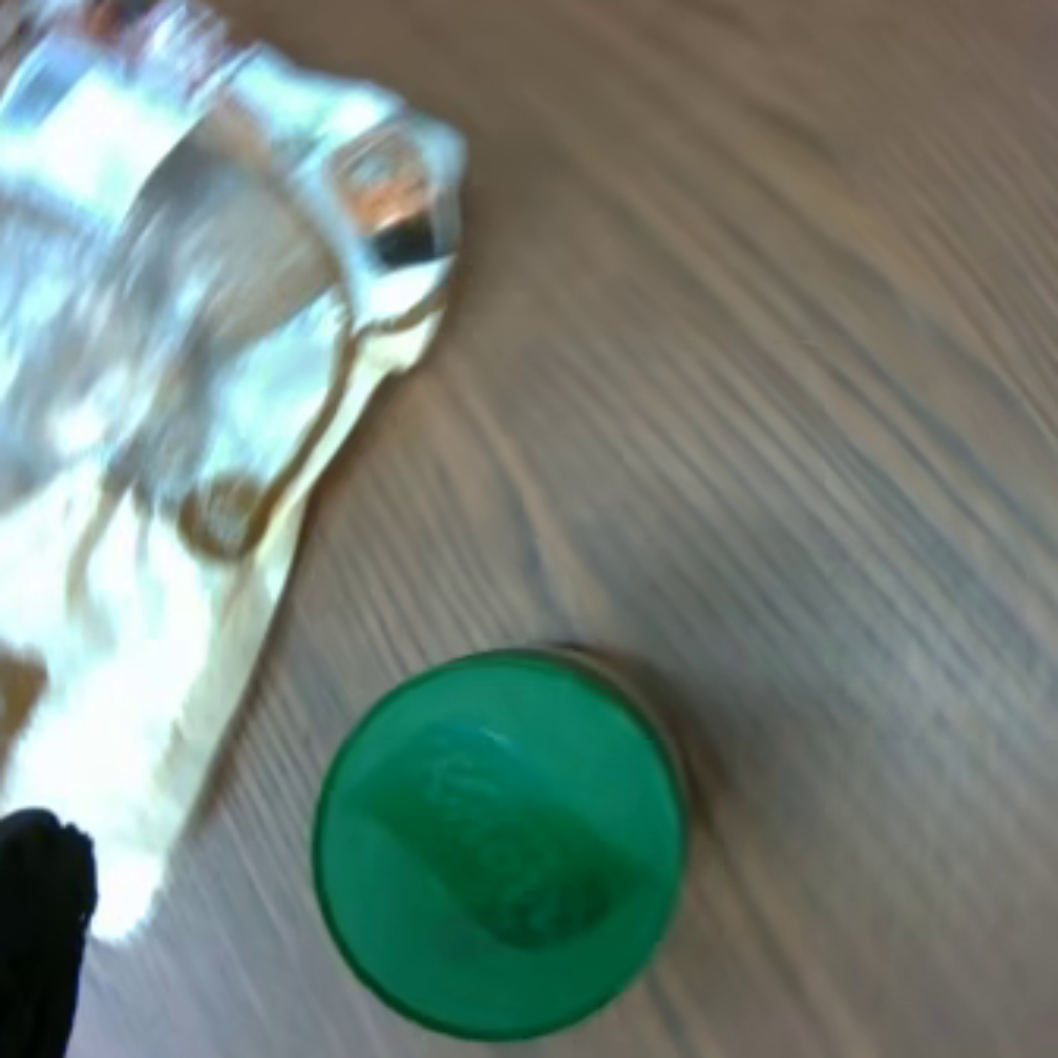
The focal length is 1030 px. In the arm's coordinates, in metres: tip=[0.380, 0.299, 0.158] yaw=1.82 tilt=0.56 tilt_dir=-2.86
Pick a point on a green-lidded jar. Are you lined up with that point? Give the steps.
Green-lidded jar: at (502, 810)
Where the gripper would land: (623, 762)
Error right in the picture ≈ -0.021 m
Error up in the picture ≈ -0.008 m
Picture right, in the arm's axes = (cos(yaw), sin(yaw)) = (cos(1.82), sin(1.82)) = (-0.247, 0.969)
Picture up, in the arm's axes = (-sin(yaw), cos(yaw)) = (-0.969, -0.247)
Move = error right × picture right + error up × picture up = -0.021 × (-0.247, 0.969) + (-0.008) × (-0.969, -0.247) = (0.013, -0.018) m
New position = tip + move = (0.380, 0.299) + (0.013, -0.018) = (0.393, 0.281) m
Distance to move = √(0.013² + (-0.018)²) = 0.022 m
Lined up (within 0.02 m)? 0.022 ≥ 0.02, so no
